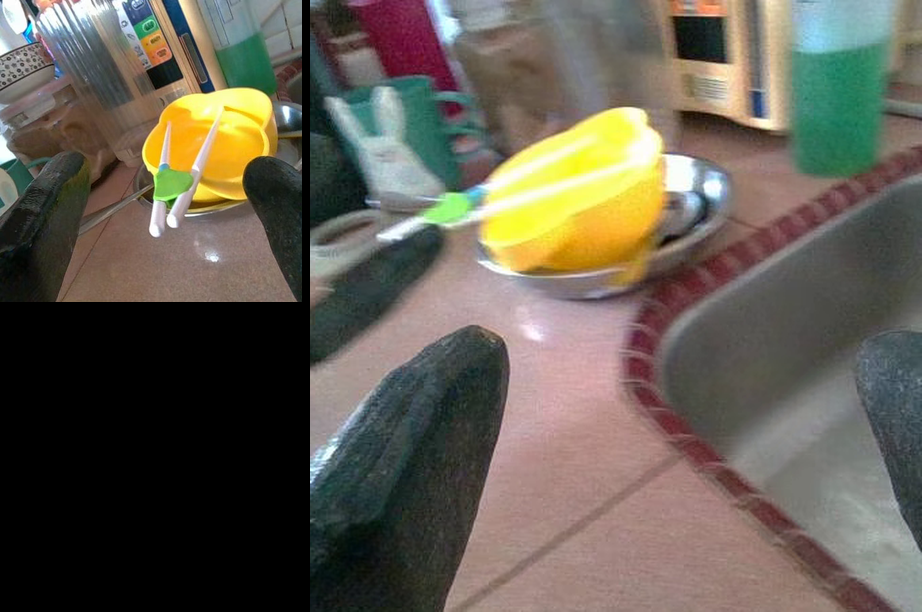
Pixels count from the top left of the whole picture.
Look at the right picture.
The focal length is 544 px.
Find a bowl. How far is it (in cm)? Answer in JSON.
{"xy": [588, 197], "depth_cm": 29.1}
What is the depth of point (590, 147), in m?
0.346
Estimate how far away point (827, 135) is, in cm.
35.8
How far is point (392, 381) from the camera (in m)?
0.074
